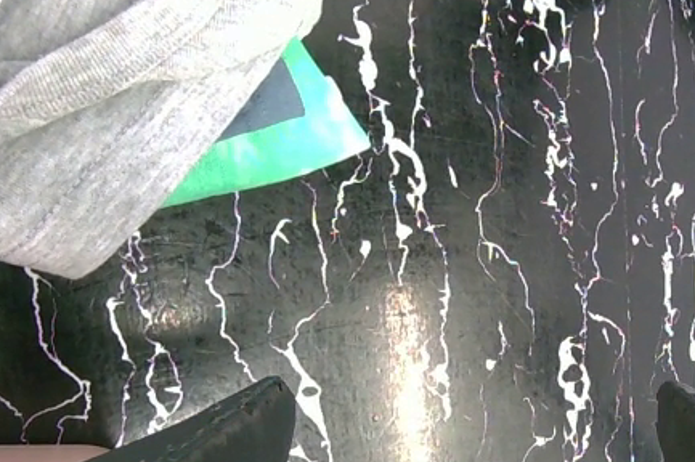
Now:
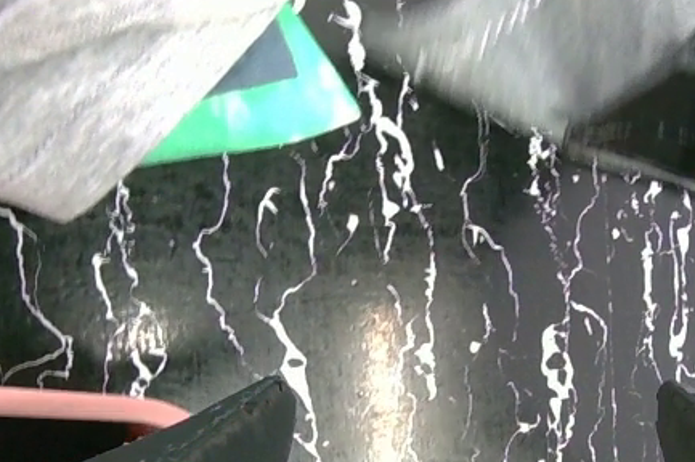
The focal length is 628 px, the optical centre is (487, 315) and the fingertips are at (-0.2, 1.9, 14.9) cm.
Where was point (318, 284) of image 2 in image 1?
[332, 312]
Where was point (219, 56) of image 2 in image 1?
[223, 105]
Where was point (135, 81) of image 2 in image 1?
[139, 139]
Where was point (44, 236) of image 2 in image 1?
[59, 284]
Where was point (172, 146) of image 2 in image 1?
[180, 194]
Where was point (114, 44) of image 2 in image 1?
[117, 103]
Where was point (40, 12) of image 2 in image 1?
[42, 80]
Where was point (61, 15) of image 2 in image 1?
[63, 82]
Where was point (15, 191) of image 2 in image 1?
[25, 257]
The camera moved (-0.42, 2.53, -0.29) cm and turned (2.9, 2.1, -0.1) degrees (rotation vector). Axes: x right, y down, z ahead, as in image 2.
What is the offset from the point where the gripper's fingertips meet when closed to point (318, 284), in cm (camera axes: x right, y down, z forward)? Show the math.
Same point in image 1: (332, 312)
Lens distortion: small
With the camera's turn undone = (332, 312) rotated by (-2.9, -2.1, 0.1) degrees = (307, 344)
Shift in y = 344 - 284 = 60 px
Pixels from centre = 344 - 315 = 29 px
Depth = (focal length * move down - pixels from centre * move ahead) / shift = (628 * 2.53 - 29 * (-0.29)) / 60 = (1588.84 - (-8.41)) / 60 = 1597.25 / 60 = 26.6 cm
Right of the camera = (x - centre x) * depth / focal length = (318 - 487) * 26.6 / 628 = -7.2 cm
Down from the camera = (y - centre y) * depth / focal length = (284 - 315) * 26.6 / 628 = -1.3 cm
Offset = (right, down, depth) - fingertips = (-7.2, -1.3, 26.6) - (-0.2, 1.9, 14.9) = (-7.0, -3.2, 11.7) cm
Between the fingers? no
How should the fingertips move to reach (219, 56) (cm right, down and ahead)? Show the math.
Same point in image 1: (223, 105)
Lens distortion: small
With the camera's turn undone = (223, 105) rotated by (-2.9, -2.1, 0.1) degrees = (200, 136)
Shift in y = 136 - 56 = 80 px
Pixels from centre = 136 - 315 = -179 px
Depth = (focal length * move down - pixels from centre * move ahead) / shift = (628 * 2.53 - (-179) * (-0.29)) / 80 = (1588.84 - 51.91) / 80 = 1536.93 / 80 = 19.2 cm
Right of the camera = (x - centre x) * depth / focal length = (219 - 487) * 19.2 / 628 = -8.2 cm
Down from the camera = (y - centre y) * depth / focal length = (56 - 315) * 19.2 / 628 = -7.9 cm
Offset = (right, down, depth) - fingertips = (-8.2, -7.9, 19.2) - (-0.2, 1.9, 14.9) = (-8.0, -9.8, 4.3) cm
Between the fingers? no
